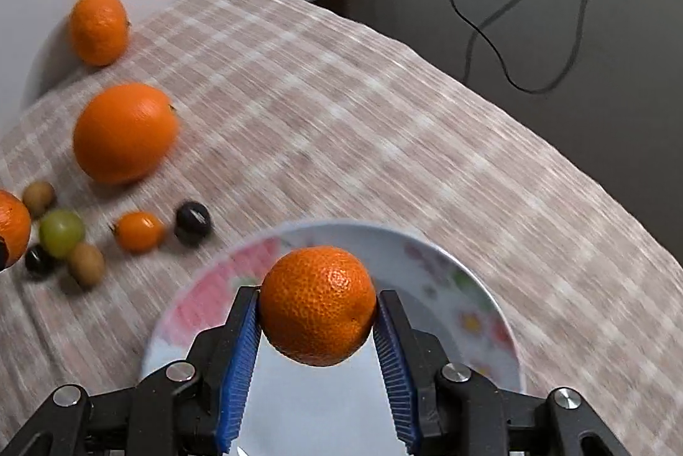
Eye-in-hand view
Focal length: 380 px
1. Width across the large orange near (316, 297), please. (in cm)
3.4 cm.
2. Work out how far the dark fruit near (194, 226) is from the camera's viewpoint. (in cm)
21.5 cm.
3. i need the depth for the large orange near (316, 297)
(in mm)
104 mm.
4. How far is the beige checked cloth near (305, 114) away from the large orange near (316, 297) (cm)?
18.7 cm.
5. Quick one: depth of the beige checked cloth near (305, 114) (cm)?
26.8 cm.
